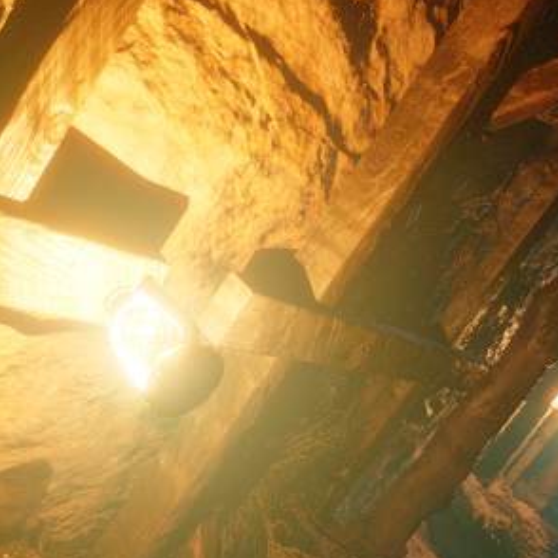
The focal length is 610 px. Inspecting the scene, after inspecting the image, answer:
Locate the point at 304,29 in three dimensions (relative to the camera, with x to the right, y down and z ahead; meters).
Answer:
(0.11, -1.01, 2.43)

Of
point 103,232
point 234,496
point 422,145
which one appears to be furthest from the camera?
point 234,496

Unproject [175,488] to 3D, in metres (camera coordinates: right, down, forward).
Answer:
(-0.53, 1.08, 3.19)

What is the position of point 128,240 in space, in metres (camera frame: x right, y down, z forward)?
(-0.50, -0.13, 2.06)

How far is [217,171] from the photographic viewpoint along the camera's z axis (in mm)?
2466

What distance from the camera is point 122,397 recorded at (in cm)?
305

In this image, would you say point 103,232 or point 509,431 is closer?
point 103,232

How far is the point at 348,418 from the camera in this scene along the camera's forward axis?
521cm

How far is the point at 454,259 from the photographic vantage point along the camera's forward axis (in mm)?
4693

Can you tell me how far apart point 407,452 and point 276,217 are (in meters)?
4.18

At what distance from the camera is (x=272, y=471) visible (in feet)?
13.8

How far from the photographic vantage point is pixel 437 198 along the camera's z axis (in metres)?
3.99

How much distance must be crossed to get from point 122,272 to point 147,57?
77 centimetres

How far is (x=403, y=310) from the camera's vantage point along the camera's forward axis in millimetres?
4620

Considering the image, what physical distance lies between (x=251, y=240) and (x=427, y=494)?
310 centimetres

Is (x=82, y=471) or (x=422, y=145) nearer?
(x=422, y=145)

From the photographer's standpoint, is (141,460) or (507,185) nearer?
(141,460)

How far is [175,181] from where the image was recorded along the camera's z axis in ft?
7.72

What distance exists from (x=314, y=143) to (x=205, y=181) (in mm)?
565

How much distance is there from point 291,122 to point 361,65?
1.54 ft

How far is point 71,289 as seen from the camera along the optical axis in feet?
6.20

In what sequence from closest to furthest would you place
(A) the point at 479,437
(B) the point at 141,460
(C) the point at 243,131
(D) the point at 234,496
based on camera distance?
(C) the point at 243,131
(B) the point at 141,460
(D) the point at 234,496
(A) the point at 479,437

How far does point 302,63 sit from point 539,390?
700 centimetres
